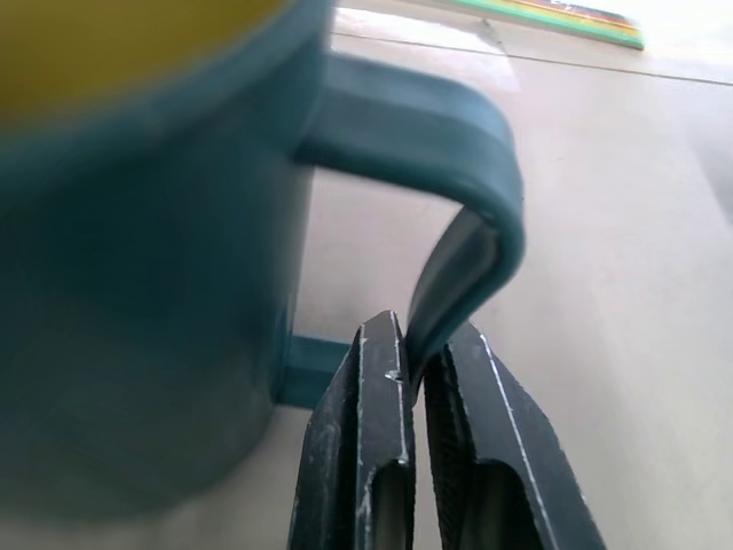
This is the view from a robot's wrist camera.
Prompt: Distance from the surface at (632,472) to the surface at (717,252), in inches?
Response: 4.3 inches.

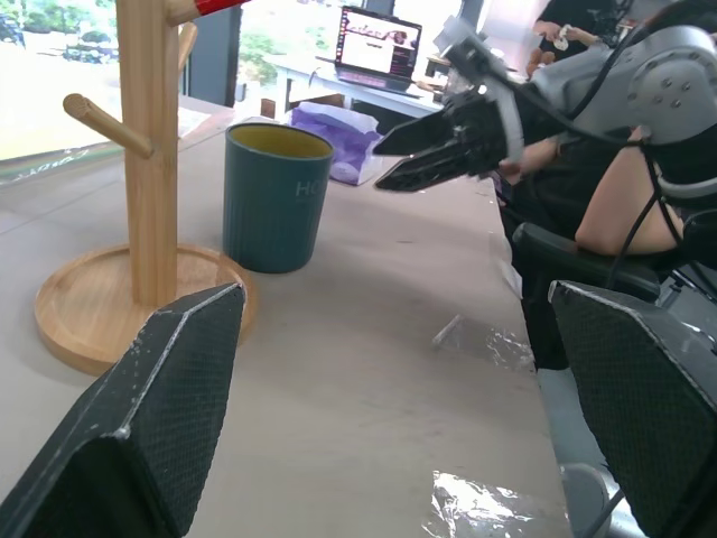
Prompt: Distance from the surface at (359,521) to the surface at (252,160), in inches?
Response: 8.2 inches.

